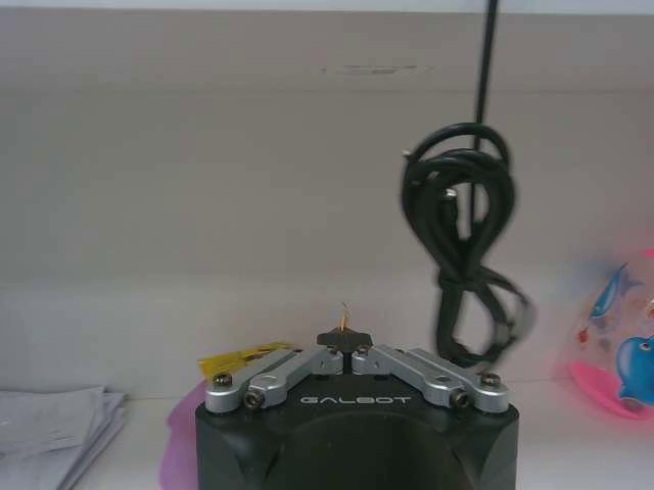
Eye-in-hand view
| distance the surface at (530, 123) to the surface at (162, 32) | 356 millimetres |
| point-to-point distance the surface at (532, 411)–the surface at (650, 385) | 108 millimetres |
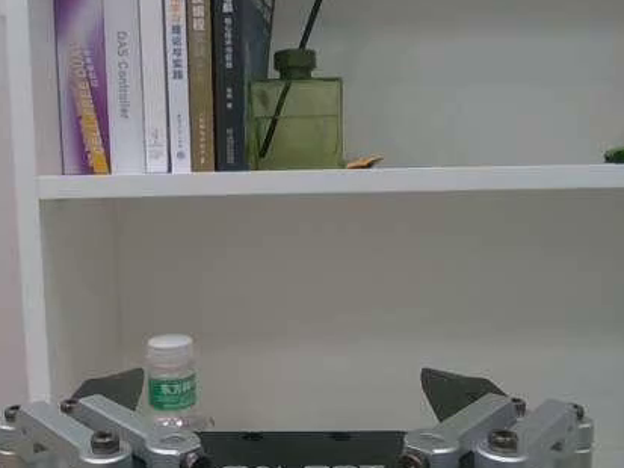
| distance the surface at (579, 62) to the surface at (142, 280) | 570 millimetres |
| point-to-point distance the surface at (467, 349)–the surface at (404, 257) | 138 millimetres |
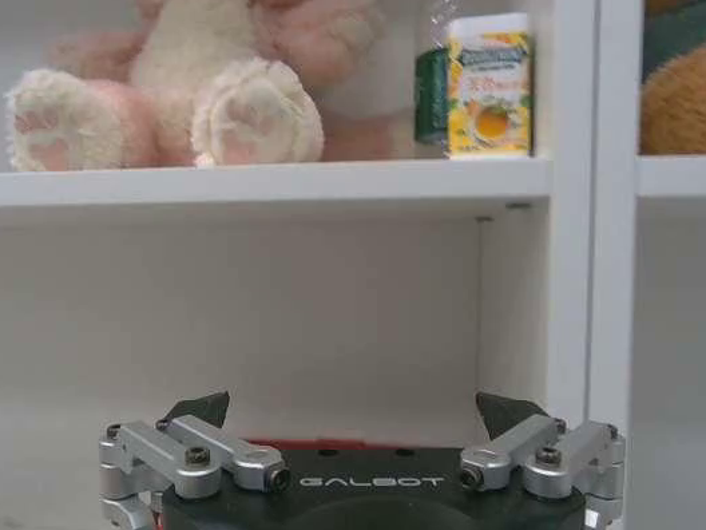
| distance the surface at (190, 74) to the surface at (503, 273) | 257 millimetres |
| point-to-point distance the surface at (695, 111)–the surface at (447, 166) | 120 millimetres |
